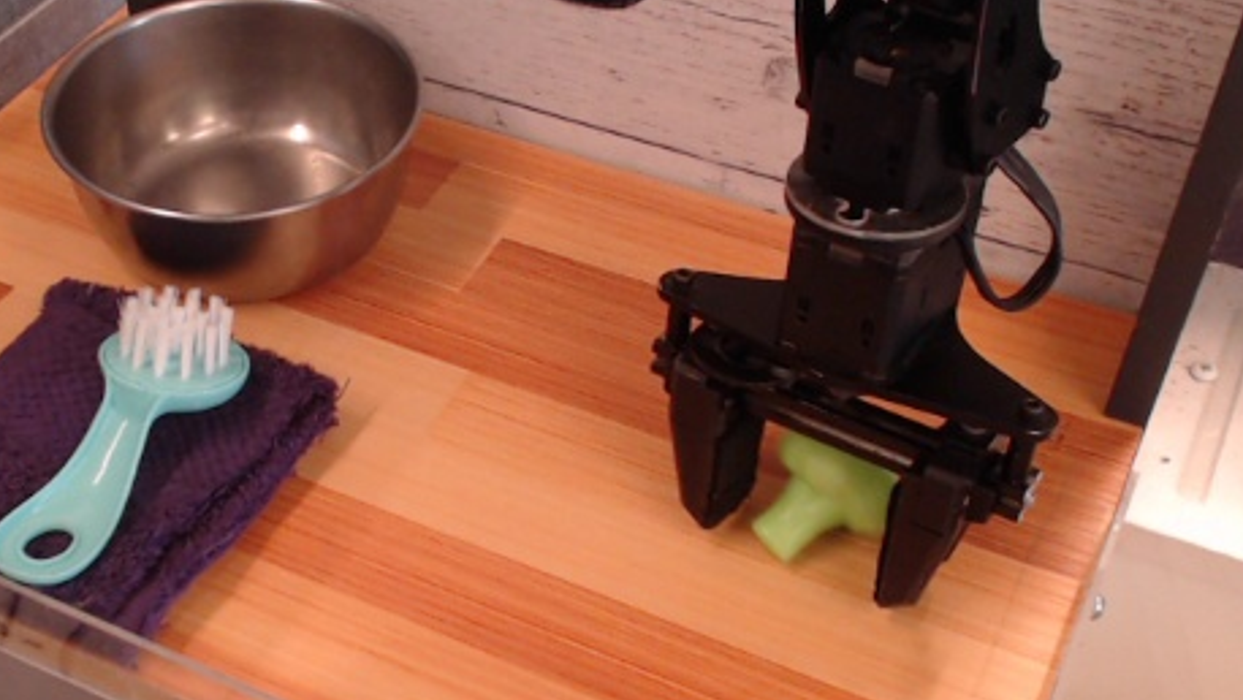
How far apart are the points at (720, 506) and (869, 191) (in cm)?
11.5
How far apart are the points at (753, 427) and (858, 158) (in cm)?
10.5
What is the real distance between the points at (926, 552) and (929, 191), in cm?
9.2
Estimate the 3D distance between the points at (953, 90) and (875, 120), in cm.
1.7
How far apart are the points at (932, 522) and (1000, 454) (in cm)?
2.7
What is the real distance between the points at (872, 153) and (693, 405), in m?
0.091
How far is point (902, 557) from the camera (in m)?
0.406
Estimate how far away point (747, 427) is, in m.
0.441
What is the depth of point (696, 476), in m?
0.436
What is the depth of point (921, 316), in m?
0.392
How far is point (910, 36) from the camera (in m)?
0.356
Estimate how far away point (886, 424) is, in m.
0.406
